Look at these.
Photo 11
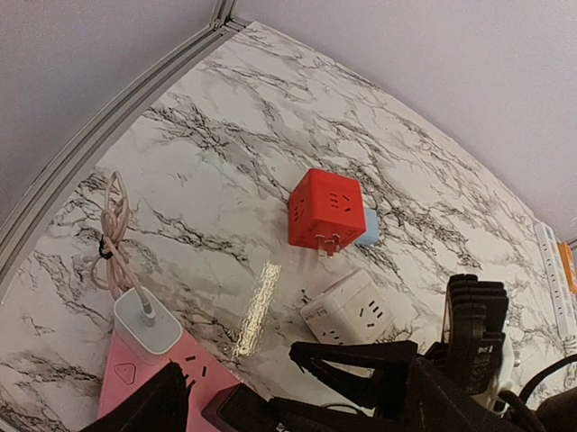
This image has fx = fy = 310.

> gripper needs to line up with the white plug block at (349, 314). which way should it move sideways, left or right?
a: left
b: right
b
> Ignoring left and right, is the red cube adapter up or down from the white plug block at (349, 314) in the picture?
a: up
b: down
a
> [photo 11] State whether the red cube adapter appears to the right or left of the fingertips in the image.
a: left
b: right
b
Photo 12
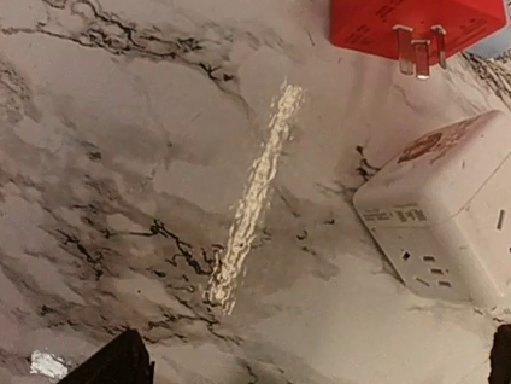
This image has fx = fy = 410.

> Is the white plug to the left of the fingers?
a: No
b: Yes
a
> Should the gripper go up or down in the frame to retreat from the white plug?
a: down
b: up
a
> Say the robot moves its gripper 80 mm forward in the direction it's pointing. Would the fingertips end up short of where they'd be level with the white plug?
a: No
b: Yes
a
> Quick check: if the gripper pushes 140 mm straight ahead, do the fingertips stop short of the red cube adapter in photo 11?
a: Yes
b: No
a
